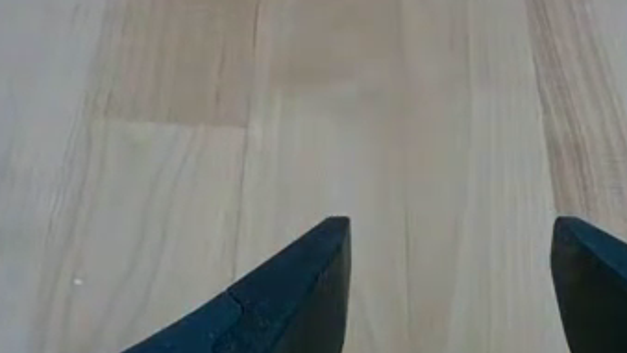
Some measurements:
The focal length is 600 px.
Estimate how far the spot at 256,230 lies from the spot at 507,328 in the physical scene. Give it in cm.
Around 7.6 cm.
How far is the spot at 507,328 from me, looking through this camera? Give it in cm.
16.6 cm, roughly.
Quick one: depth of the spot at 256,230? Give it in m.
Estimated at 0.173 m.
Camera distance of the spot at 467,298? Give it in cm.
I'd estimate 16.9 cm.
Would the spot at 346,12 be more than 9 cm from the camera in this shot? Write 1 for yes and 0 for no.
1
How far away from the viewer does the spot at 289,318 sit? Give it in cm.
It's 7.0 cm away.
